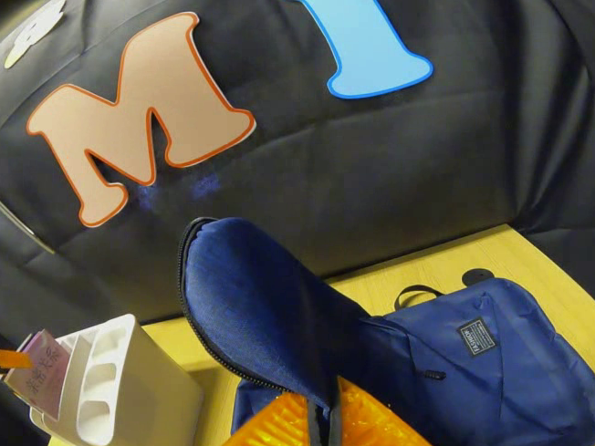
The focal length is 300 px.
What is the true 3D distance from the surface at (x=386, y=273) to the surface at (x=306, y=194) in mm? -> 206 mm
What distance separates the surface at (x=103, y=190) from the camera in mm? -> 416 mm
When you look at this picture and think about how far things are from the camera, which would you say is nearer, the surface at (x=105, y=314) or the surface at (x=306, y=194)? -> The surface at (x=306, y=194)
What is the direct line distance between the surface at (x=103, y=190) and the surface at (x=130, y=233) in mm? -> 102 mm
